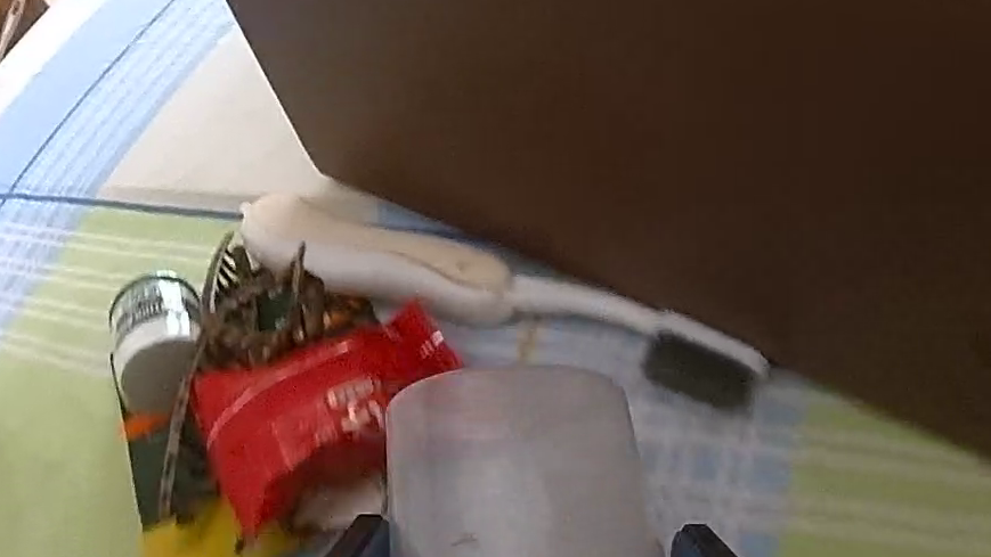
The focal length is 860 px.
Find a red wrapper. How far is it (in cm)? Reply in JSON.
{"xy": [291, 424], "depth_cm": 20.0}
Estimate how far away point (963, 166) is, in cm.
12.1
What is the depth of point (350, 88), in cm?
22.8
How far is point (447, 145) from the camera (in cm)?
22.0
